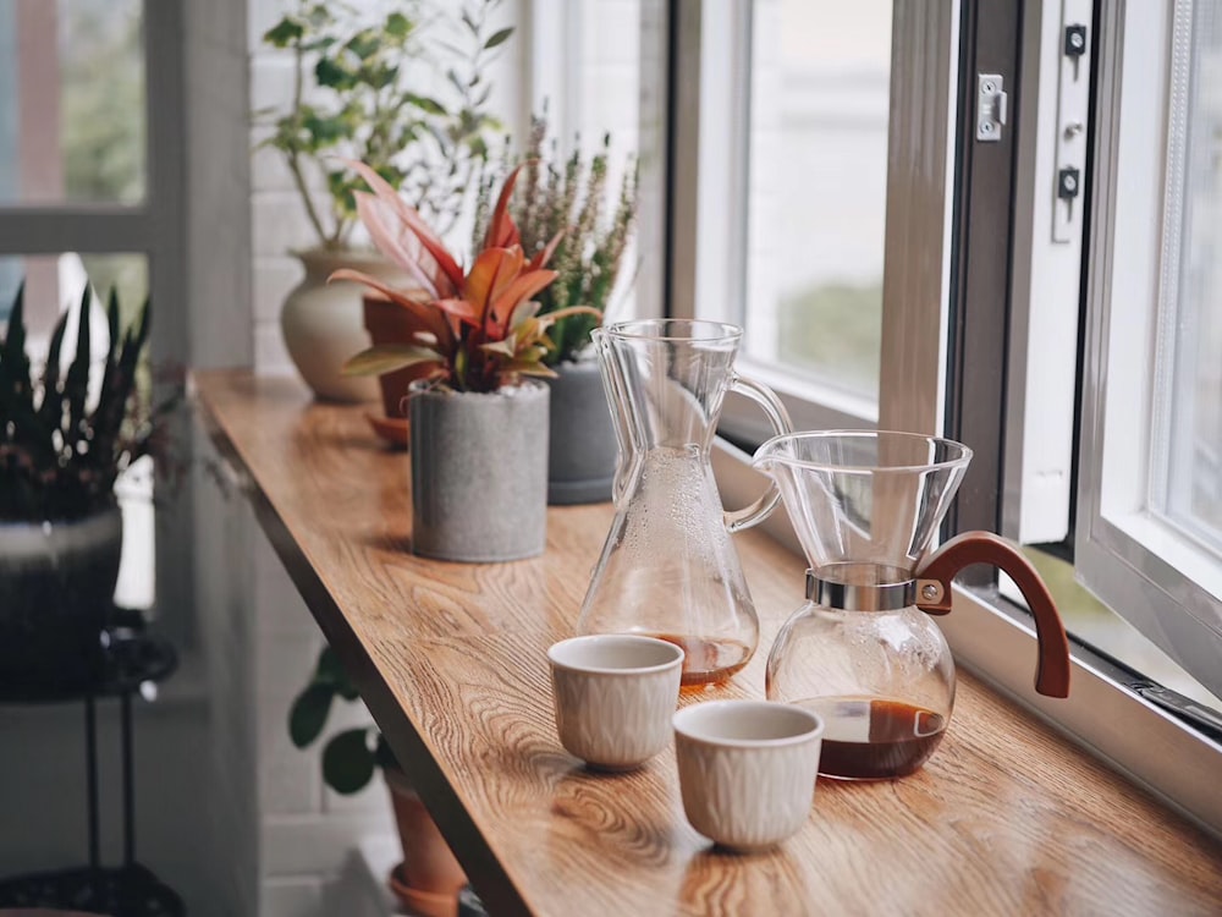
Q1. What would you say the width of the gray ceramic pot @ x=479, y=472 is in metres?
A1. roughly 0.10 metres

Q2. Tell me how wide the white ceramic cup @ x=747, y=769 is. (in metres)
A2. roughly 0.08 metres

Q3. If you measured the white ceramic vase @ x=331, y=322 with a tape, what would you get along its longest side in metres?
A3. roughly 0.15 metres

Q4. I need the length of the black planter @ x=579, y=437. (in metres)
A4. roughly 0.11 metres

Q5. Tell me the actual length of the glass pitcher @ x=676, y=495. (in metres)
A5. roughly 0.23 metres

